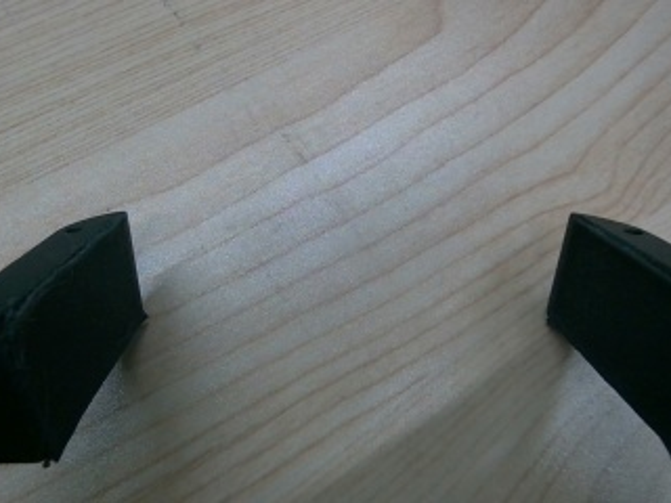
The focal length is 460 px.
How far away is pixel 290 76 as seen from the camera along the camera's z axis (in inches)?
5.15

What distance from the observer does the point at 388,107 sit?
128 millimetres

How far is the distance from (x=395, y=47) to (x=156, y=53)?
7.1 cm

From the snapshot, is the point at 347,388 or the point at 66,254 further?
the point at 347,388

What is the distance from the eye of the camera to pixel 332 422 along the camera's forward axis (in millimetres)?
96

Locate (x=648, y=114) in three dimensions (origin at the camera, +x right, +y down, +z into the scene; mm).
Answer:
(88, -38, 130)

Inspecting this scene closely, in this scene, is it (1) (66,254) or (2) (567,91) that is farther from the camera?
(2) (567,91)

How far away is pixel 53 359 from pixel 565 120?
5.24 inches

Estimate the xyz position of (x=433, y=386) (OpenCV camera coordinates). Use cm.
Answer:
(2.1, 2.9, 9.9)

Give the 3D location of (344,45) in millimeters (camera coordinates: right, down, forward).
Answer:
(3, -62, 136)

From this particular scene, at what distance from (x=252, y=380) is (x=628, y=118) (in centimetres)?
12.3

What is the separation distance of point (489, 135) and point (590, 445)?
79 millimetres

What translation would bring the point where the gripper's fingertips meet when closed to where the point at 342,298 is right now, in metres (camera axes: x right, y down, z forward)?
(0.001, 0.016, -0.002)

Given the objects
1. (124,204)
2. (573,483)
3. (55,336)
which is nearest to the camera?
(55,336)

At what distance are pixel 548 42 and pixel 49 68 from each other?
148 millimetres

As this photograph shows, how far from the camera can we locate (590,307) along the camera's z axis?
0.08 metres

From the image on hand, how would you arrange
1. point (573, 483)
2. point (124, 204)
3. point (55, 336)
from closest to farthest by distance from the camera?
point (55, 336)
point (573, 483)
point (124, 204)

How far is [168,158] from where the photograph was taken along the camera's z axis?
11.9 centimetres

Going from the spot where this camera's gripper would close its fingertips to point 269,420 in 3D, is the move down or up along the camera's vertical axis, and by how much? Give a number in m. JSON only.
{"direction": "down", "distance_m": 0.040}

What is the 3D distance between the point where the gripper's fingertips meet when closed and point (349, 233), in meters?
0.006

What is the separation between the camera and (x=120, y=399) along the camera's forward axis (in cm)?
9.6

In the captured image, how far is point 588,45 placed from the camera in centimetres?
13.9

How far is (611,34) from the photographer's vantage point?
14.1 centimetres

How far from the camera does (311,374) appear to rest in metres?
0.10

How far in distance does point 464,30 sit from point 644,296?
3.96 inches

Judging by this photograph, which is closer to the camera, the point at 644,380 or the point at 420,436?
the point at 644,380

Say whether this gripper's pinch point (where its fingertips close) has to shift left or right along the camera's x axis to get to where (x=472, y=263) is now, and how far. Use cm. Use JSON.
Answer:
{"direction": "right", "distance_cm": 3.3}
